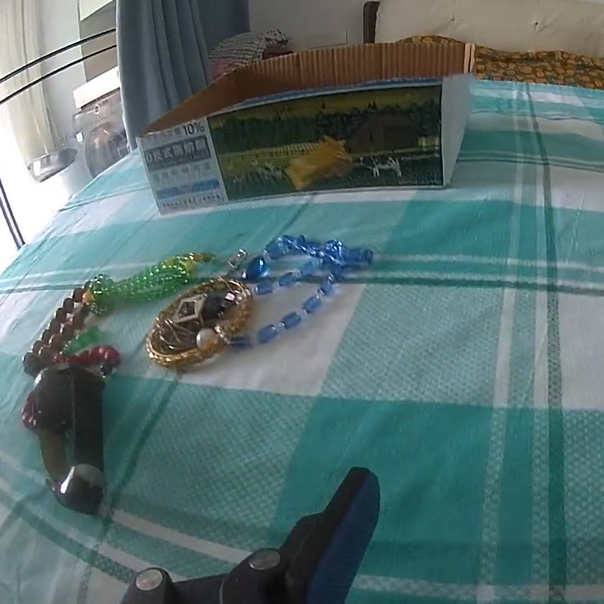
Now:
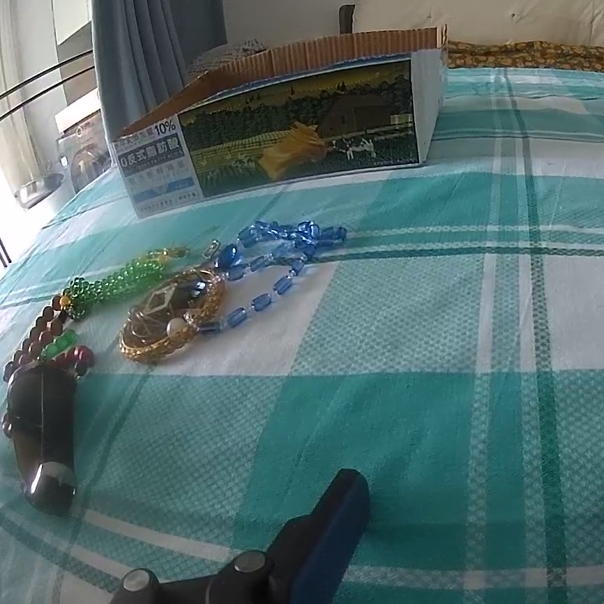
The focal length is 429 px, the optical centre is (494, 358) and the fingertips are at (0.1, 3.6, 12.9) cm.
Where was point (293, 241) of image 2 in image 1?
[321, 259]
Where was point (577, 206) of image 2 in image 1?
[592, 243]
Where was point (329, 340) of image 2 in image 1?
[357, 365]
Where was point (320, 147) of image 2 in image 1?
[347, 162]
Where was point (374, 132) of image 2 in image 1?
[401, 152]
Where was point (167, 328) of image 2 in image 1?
[197, 338]
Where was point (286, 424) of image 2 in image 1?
[317, 444]
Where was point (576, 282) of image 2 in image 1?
[587, 322]
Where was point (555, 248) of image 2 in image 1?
[570, 286]
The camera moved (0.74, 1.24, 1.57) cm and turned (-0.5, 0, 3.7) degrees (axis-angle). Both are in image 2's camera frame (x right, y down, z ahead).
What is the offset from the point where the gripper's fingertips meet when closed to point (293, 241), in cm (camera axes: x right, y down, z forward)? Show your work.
Match in image 1: (321, 259)
Lens distortion: too large to triangulate
Depth by eye ≈ 21.1 cm
Right of the camera ≈ -11.0 cm
Down from the camera ≈ -6.4 cm
Offset = (right, down, depth) − fingertips = (-11.0, -6.4, 21.1) − (0.1, 3.6, 12.9) = (-11.1, -10.0, 8.2) cm
Would closing now pinch that exact spot? no
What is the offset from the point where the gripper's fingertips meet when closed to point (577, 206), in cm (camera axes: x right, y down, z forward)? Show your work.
Match in image 1: (592, 243)
Lens distortion: too large to triangulate
Depth by eye ≈ 24.0 cm
Right of the camera ≈ 5.0 cm
Down from the camera ≈ -9.0 cm
Offset = (right, down, depth) − fingertips = (5.0, -9.0, 24.0) − (0.1, 3.6, 12.9) = (4.9, -12.6, 11.1) cm
Would closing now pinch that exact spot? no
